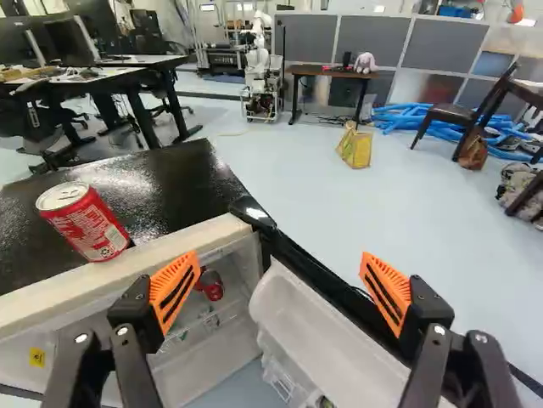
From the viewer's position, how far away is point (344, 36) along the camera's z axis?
8.506 feet

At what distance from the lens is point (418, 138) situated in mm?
2304

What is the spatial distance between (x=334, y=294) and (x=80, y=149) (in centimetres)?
317.1

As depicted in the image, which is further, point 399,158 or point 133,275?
point 399,158

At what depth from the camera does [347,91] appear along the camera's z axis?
2.895 metres

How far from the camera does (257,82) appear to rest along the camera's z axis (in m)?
2.716

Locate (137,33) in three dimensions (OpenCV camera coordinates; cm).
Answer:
(-152.3, -192.2, 211.0)

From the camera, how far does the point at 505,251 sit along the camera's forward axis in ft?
4.281

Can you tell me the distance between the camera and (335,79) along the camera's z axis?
284.7 centimetres

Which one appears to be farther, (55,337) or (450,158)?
(450,158)

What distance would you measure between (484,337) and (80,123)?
415.6 centimetres

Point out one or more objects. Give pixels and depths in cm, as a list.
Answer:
- red can [86, 223]: 24.1 cm
- open fridge [152, 183]: 43.2 cm

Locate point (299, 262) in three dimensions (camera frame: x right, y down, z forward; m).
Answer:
(0.029, 0.075, 0.305)

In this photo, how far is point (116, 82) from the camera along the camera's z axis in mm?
1372

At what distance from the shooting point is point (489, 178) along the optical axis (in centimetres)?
193.4

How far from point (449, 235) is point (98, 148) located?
349.6 cm

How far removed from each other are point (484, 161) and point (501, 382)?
279.4 centimetres

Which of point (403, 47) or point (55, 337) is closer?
point (55, 337)
